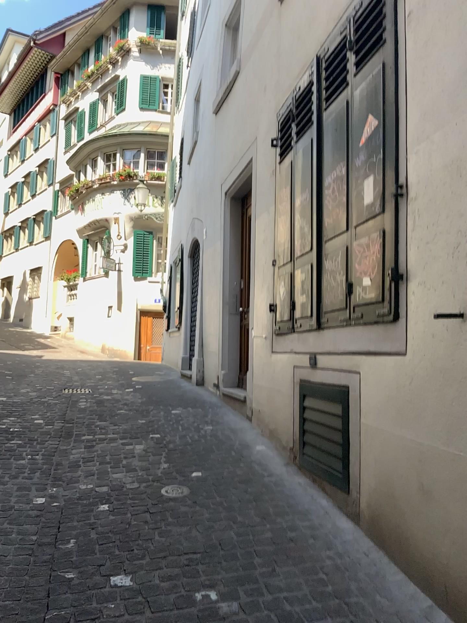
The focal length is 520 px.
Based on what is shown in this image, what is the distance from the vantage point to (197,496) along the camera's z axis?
3.39 metres

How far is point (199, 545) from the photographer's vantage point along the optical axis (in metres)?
2.72

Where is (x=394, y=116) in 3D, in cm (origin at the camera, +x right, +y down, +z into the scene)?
(83, -100, 271)

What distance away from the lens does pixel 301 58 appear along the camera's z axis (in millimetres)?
4172

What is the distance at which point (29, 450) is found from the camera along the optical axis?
4258mm

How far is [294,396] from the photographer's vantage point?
4.06 metres

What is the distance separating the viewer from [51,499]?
3.32 m

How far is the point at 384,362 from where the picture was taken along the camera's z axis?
9.02ft

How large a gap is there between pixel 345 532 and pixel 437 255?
161cm

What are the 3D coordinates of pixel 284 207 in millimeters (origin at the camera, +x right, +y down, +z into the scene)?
(436, -895, 4535)

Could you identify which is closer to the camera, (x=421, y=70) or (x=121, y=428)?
(x=421, y=70)

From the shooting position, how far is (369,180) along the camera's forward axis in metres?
2.96

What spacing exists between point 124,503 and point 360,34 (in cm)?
326

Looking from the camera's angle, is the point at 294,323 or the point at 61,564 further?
the point at 294,323

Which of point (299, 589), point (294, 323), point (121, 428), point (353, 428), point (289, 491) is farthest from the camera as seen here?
point (121, 428)

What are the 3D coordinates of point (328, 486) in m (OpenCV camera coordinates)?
(0.61, 1.15, 3.40)

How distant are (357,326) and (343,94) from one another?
1.51 m

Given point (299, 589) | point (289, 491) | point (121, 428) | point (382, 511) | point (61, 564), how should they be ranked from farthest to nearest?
point (121, 428)
point (289, 491)
point (382, 511)
point (61, 564)
point (299, 589)

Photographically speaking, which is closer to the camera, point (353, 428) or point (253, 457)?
point (353, 428)

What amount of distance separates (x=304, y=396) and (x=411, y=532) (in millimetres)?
1566

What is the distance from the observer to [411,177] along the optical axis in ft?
8.14

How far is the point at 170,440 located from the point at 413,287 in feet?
9.51

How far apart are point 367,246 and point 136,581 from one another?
6.88 ft
